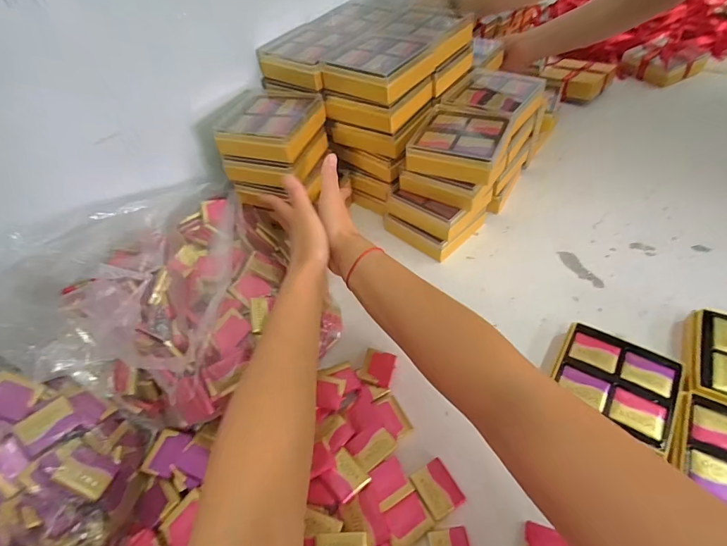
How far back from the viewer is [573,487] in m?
0.215

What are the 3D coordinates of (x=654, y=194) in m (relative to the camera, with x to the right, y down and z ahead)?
(0.405, -0.109, 0.547)

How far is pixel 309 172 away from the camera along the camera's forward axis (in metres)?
0.494

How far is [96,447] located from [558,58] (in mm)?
993

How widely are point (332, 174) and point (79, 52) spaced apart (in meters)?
0.314

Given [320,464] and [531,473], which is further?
[320,464]

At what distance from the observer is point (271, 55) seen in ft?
1.678

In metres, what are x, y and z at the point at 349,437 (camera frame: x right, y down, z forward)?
(-0.014, 0.153, 0.363)

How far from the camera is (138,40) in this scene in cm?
48.7

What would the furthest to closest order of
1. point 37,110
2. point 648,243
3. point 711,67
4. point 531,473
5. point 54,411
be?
point 711,67 > point 648,243 > point 37,110 > point 54,411 > point 531,473

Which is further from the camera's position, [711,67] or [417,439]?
[711,67]

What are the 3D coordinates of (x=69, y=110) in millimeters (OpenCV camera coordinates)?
(-337, -185, 446)

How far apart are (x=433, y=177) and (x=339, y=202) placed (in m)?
0.121

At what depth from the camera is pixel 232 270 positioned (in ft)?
1.402

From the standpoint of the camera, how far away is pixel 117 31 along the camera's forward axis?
1.538ft

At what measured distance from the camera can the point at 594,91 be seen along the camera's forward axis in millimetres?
704

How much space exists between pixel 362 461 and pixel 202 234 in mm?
311

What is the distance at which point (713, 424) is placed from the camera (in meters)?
0.324

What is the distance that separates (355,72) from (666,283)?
43.2cm

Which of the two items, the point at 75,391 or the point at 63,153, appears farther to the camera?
the point at 63,153

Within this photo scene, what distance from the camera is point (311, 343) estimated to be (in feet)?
1.131

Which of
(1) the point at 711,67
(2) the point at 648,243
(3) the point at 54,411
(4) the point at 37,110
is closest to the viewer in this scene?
(3) the point at 54,411

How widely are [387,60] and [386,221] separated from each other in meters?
0.195
